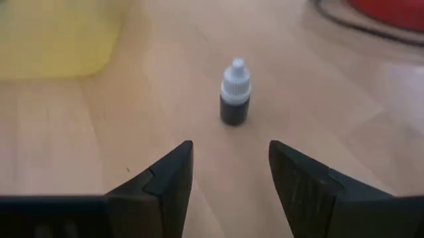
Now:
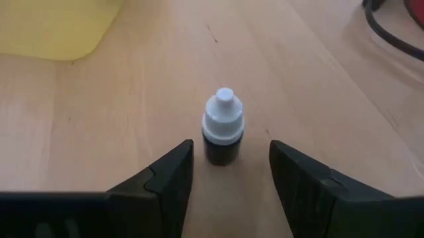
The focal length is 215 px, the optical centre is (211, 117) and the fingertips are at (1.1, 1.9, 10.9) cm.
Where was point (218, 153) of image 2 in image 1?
[233, 112]
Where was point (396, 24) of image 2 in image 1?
[337, 8]
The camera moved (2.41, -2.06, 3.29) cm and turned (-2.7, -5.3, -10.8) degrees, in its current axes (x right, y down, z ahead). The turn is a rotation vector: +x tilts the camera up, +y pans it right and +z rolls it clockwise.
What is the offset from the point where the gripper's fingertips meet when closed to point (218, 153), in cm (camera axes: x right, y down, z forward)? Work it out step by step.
In image 1: (233, 112)
Lens distortion: small
With the camera's turn undone = (233, 112) rotated by (2.7, 5.3, 10.8) degrees = (255, 108)
Disparity in y = 108 - 153 = -45 px
Pixels from centre = 108 - 117 = -9 px
Depth = (focal length * move down - pixels from centre * move ahead) / disparity = (215 * (-2.06) - (-9) * 3.29) / (-45) = (-442.9 - (-29.61)) / (-45) = -413.29 / (-45) = 9.2 cm
Right of the camera = (x - centre x) * depth / focal length = (218 - 211) * 9.2 / 215 = 0.3 cm
Down from the camera = (y - centre y) * depth / focal length = (153 - 117) * 9.2 / 215 = 1.5 cm
Offset = (right, down, depth) - fingertips = (0.3, 1.5, 9.2) - (1.1, 1.9, 10.9) = (-0.8, -0.4, -1.7) cm
Between the fingers? yes
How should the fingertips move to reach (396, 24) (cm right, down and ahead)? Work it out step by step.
In image 1: (337, 8)
Lens distortion: small
With the camera's turn undone = (337, 8) rotated by (2.7, 5.3, 10.8) degrees = (390, 17)
Disparity in y = 17 - 24 = -7 px, too small to triangulate
Depth by eye ~ 16.4 cm
Right of the camera ~ 14.3 cm
Down from the camera ~ -7.2 cm
Offset = (right, down, depth) - fingertips = (14.3, -7.2, 16.4) - (1.1, 1.9, 10.9) = (13.2, -9.1, 5.5) cm
Between the fingers? no
